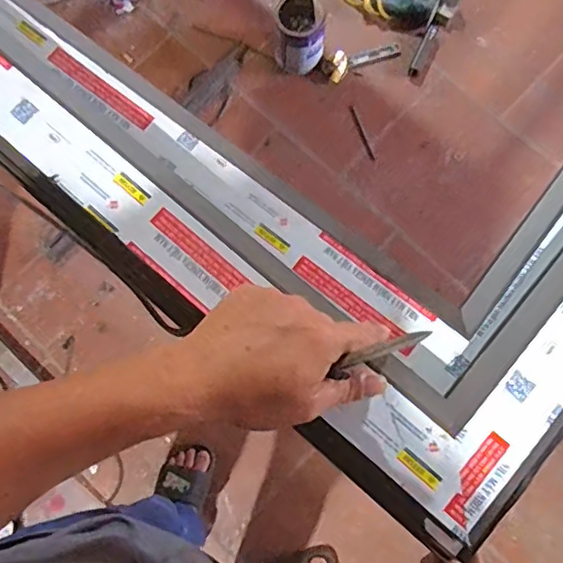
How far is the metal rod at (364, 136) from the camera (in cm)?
151.3
